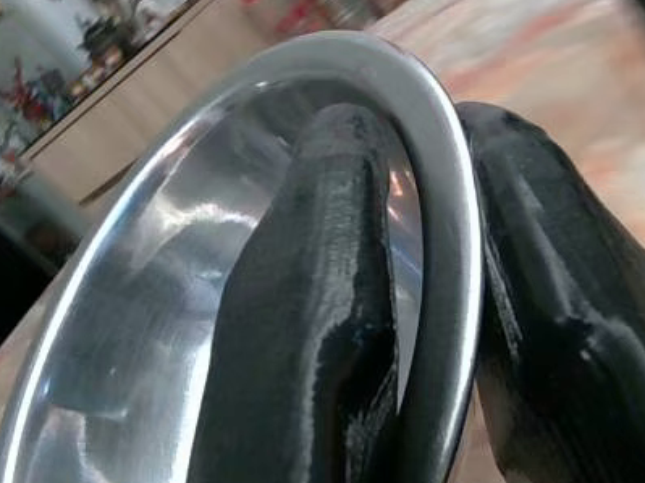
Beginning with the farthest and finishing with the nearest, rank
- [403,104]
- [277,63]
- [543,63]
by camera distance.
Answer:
[543,63], [277,63], [403,104]

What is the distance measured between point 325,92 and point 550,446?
8.1cm

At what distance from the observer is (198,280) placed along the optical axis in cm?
17.3

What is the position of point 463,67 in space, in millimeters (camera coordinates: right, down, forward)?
(122, -151, 554)

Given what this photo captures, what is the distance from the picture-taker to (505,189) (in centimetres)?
7.2

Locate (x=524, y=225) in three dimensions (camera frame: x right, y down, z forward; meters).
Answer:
(0.021, -0.002, 0.067)

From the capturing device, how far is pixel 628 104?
0.350 meters

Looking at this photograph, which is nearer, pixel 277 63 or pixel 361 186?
pixel 361 186

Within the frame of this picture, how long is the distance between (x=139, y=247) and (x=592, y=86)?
0.317 m

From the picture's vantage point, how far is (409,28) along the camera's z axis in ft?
2.432

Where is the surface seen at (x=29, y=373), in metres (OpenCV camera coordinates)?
(-0.070, 0.031, 0.163)

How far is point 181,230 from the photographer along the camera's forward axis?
0.172 m

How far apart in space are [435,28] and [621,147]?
1.319 feet

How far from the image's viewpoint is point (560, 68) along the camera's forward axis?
0.432 metres

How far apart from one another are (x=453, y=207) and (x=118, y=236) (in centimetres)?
12.0

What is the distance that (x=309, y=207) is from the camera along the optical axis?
6.8 centimetres

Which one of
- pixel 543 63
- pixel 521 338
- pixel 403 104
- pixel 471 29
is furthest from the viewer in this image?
pixel 471 29

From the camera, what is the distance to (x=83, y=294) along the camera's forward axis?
16.9 cm

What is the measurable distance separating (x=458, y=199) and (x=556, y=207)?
11mm

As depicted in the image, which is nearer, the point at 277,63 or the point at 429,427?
the point at 429,427

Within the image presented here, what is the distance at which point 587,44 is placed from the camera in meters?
0.432

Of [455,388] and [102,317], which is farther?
[102,317]
